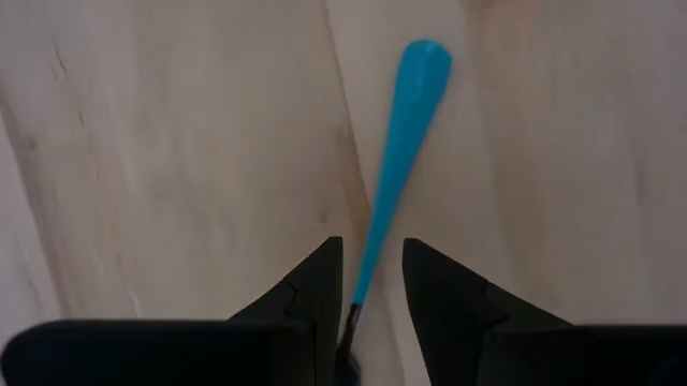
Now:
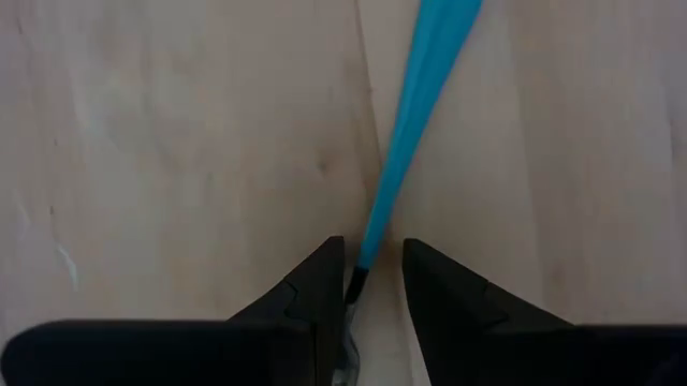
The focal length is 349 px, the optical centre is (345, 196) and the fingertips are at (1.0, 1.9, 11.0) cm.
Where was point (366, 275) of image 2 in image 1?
[360, 307]
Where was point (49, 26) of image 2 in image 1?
[103, 115]
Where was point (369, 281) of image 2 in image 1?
[364, 310]
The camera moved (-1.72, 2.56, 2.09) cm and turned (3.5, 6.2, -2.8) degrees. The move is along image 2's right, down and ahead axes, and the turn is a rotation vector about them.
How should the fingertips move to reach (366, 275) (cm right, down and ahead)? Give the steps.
In image 1: (360, 307)
Lens distortion: small
Without the rotation = (360, 307) rotated by (-3.5, -6.2, 2.8) degrees = (316, 331)
Parallax in y = 331 - 275 = 56 px
Pixels from centre = 331 - 196 = 135 px
Depth = (focal length * move down - pixels from centre * move ahead) / parallax = (349 * 2.56 - 135 * 2.09) / 56 = (893.44 - 282.15) / 56 = 611.29 / 56 = 10.9 cm
Right of the camera = (x - centre x) * depth / focal length = (366 - 345) * 10.9 / 349 = 0.7 cm
Down from the camera = (y - centre y) * depth / focal length = (275 - 196) * 10.9 / 349 = 2.5 cm
Offset = (right, down, depth) - fingertips = (0.7, 2.5, 10.9) - (1.0, 1.9, 11.0) = (-0.3, 0.6, -0.1) cm
Between the fingers? yes
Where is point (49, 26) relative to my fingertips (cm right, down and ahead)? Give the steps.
In image 1: (103, 115)
Lens distortion: small
Without the rotation = (103, 115) rotated by (-3.5, -6.2, 2.8) degrees = (51, 118)
Parallax in y = 118 - 26 = 92 px
Pixels from centre = 118 - 196 = -78 px
Depth = (focal length * move down - pixels from centre * move ahead) / parallax = (349 * 2.56 - (-78) * 2.09) / 92 = (893.44 - (-163.02)) / 92 = 1056.46 / 92 = 11.5 cm
Right of the camera: about -9.9 cm
Down from the camera: about -5.7 cm
Offset = (right, down, depth) - fingertips = (-9.9, -5.7, 11.5) - (1.0, 1.9, 11.0) = (-10.9, -7.6, 0.5) cm
Between the fingers? no
